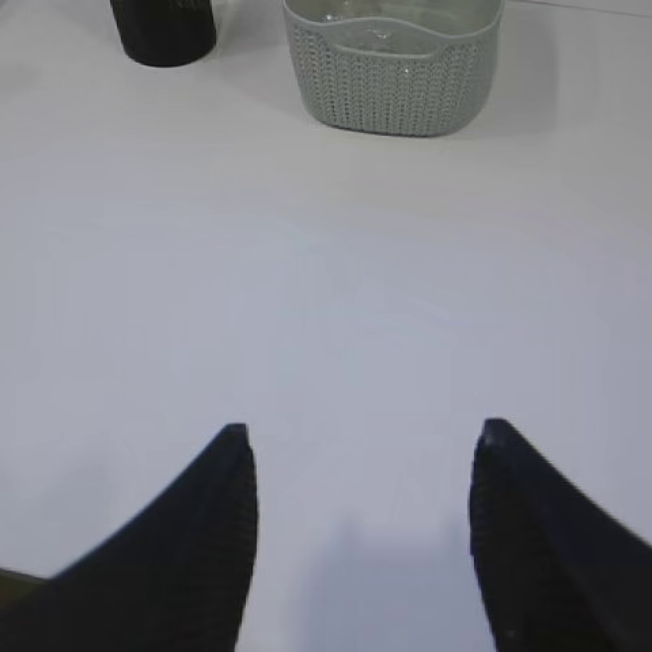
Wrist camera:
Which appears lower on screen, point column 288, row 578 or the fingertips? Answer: Point column 288, row 578.
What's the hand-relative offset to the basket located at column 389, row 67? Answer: 1.0 inches to the right; 1.2 inches up; 14.8 inches forward.
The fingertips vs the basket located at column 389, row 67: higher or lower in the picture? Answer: Lower.
